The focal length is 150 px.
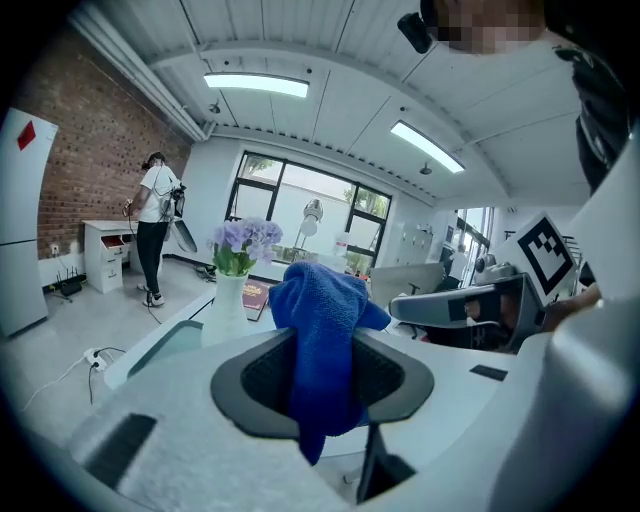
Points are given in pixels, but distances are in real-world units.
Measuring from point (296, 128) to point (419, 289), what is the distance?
3738mm

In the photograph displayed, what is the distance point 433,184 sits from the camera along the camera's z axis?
2.681 metres

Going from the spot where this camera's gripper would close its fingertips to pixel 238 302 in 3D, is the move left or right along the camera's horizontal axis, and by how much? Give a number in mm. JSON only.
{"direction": "left", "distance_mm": 156}

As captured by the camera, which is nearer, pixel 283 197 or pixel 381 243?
pixel 283 197

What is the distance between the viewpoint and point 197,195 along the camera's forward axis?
2.390 metres

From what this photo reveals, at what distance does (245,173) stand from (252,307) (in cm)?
330.0

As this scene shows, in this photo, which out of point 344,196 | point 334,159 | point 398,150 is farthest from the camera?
point 344,196

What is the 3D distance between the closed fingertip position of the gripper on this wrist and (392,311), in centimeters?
8.3

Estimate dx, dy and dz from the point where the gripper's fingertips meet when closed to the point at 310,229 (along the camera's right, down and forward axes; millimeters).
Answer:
(-36, -124, 312)

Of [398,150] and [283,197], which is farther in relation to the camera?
[283,197]

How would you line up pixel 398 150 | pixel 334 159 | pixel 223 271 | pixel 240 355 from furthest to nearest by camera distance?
pixel 334 159 → pixel 398 150 → pixel 223 271 → pixel 240 355

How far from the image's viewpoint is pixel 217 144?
2320 millimetres

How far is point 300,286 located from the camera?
10.0 cm

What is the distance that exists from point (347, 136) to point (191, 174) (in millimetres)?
3080

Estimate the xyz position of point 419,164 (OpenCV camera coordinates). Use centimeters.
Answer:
(181.6, -165.3, 223.8)

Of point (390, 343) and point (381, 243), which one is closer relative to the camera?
point (390, 343)

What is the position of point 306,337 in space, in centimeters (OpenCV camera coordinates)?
(-0.8, 5.0, 8.4)

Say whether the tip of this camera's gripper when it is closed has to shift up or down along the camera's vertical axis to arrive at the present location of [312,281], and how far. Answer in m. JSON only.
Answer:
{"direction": "up", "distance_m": 0.036}

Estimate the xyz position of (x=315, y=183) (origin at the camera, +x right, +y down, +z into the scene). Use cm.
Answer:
(-10.5, -152.4, 306.0)

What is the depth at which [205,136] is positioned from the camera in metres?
2.011

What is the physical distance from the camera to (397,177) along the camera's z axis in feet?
9.748

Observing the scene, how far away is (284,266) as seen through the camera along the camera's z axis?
2922 mm

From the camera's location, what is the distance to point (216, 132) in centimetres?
217.5

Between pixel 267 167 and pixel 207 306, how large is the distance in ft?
10.627

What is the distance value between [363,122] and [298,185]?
174.0 centimetres

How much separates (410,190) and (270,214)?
3.216 m

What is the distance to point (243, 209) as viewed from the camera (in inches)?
113.66
